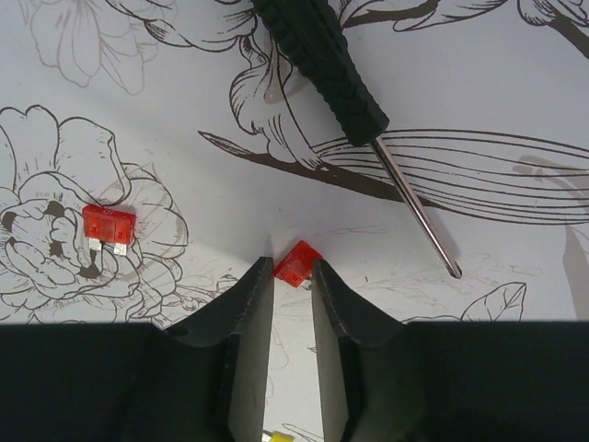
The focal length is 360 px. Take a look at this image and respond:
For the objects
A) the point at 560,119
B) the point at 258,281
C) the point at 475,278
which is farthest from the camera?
the point at 475,278

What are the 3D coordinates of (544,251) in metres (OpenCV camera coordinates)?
(0.111, 0.013, 0.159)

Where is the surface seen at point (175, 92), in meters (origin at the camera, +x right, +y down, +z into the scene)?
(-0.043, -0.046, 0.128)

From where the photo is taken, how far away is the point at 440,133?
0.138m

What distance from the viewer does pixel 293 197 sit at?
0.144 metres

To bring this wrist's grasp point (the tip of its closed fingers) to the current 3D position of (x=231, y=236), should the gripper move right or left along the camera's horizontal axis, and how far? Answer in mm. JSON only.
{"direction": "left", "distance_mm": 20}

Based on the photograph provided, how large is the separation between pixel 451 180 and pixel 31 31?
0.160 meters

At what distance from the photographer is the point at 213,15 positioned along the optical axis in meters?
0.120

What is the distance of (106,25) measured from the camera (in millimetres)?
120

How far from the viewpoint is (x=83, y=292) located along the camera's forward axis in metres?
0.153

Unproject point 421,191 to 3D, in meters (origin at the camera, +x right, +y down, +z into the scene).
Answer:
(0.052, -0.013, 0.146)

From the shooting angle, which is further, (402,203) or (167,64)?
(402,203)

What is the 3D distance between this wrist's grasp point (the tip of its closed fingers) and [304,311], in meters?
0.028

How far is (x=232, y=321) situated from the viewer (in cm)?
8.1

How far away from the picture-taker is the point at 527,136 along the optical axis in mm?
141

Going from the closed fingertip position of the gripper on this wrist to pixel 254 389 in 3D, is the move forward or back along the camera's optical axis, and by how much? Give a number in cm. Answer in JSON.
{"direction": "back", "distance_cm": 6.0}

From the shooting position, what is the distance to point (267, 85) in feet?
0.423

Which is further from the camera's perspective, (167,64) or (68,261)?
(68,261)

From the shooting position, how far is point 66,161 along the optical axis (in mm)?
134

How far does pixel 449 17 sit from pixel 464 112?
3.4 cm

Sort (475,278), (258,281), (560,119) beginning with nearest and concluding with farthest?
(258,281), (560,119), (475,278)

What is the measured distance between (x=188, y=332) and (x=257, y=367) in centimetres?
3.2

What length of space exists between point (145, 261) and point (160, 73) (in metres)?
0.074

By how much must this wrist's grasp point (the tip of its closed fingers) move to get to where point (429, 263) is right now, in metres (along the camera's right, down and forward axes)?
(0.065, 0.000, 0.008)

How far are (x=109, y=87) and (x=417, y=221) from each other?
126mm

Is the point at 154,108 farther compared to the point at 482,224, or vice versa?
the point at 482,224

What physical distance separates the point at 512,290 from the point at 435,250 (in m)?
0.045
